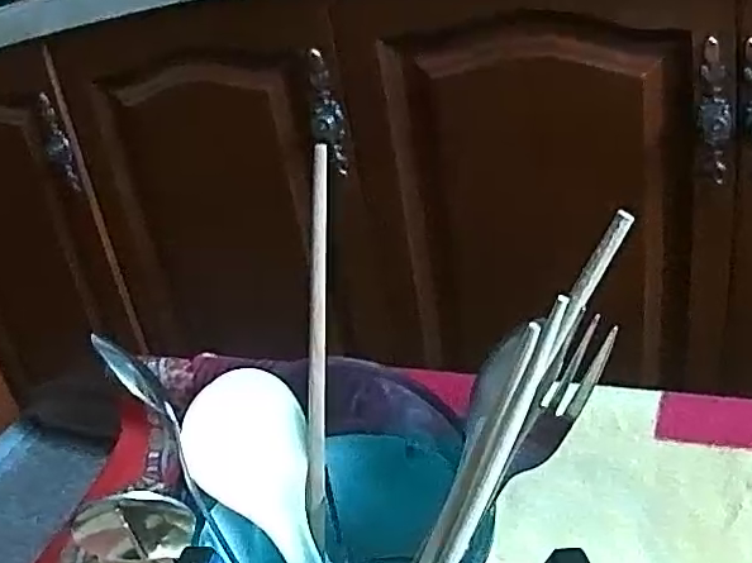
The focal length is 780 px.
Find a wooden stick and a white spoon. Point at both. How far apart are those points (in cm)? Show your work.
Wooden stick: at (317, 435), depth ≈ 31.6 cm
White spoon: at (247, 424), depth ≈ 30.5 cm
Gap across the image ≈ 2.7 cm
Depth gap = 31.6 - 30.5 = 1.1 cm
Straight-line distance = √(gap across the image² + depth gap²) = √(2.7² + 1.1²) = 2.9 cm
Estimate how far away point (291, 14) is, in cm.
74.5
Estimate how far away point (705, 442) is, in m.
0.379
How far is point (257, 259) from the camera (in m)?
0.965
